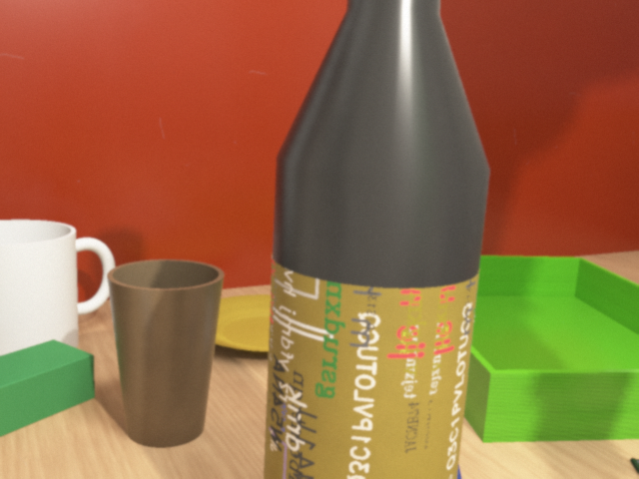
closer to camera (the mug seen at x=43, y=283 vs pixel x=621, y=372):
Pixel x=621, y=372.
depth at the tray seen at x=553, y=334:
61.6 centimetres.
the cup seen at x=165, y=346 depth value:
37.3 centimetres.
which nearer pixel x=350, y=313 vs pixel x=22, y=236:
Pixel x=350, y=313.
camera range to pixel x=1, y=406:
39.3 centimetres.
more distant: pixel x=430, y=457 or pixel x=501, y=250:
Pixel x=501, y=250.
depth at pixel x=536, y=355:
56.2 centimetres.
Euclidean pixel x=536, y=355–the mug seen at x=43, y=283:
39.7 centimetres.
